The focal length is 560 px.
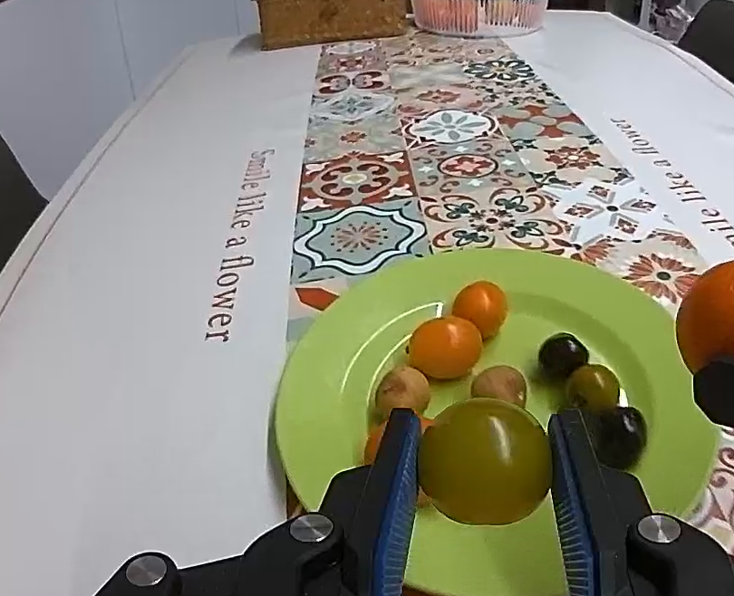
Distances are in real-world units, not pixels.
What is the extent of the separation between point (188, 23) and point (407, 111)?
147.7cm

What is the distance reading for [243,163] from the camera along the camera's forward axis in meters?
0.538

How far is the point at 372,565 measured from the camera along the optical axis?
0.076 meters

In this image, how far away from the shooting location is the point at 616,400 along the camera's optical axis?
24.2cm

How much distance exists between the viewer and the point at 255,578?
72 millimetres

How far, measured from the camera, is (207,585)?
0.075m

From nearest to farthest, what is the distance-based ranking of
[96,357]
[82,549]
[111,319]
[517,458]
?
[517,458]
[82,549]
[96,357]
[111,319]

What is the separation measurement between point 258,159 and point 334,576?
19.90 inches

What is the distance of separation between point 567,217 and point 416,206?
0.391 ft

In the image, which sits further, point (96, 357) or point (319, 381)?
point (96, 357)

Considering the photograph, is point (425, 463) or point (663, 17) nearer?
point (425, 463)

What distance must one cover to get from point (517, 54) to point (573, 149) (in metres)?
0.341

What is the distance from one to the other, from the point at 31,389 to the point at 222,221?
210mm

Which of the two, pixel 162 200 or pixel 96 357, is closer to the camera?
pixel 96 357

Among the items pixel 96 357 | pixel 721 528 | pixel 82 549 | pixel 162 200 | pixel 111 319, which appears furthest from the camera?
pixel 162 200

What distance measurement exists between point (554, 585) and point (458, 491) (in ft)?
0.392

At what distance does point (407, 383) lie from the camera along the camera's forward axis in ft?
0.859

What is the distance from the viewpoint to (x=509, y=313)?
319mm

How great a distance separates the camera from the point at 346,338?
1.005ft

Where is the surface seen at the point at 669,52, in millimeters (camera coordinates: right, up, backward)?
(478, 409, -749)

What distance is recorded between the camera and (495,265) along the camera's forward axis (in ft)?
1.105

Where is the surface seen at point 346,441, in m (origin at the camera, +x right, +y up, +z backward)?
(-0.011, -0.068, -0.259)

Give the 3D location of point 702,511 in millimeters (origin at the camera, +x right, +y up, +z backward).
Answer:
(149, -102, -209)
